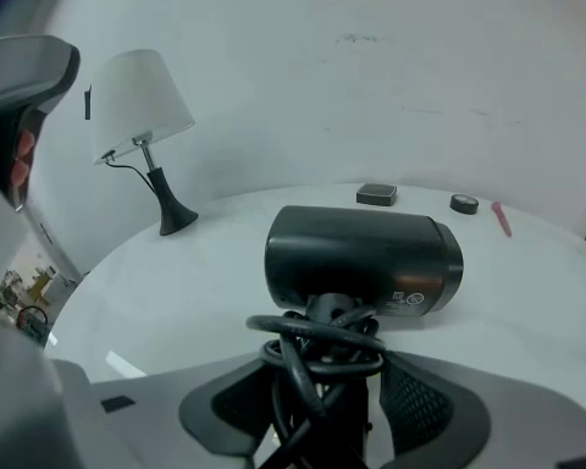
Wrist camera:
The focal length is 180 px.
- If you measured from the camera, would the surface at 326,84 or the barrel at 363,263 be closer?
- the barrel at 363,263
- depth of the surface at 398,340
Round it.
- approx. 11 cm
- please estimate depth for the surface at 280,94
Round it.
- approx. 37 cm
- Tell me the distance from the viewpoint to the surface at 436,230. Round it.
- approx. 10 cm
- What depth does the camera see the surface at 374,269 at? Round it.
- approx. 10 cm
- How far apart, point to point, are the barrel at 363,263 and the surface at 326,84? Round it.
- approx. 40 cm
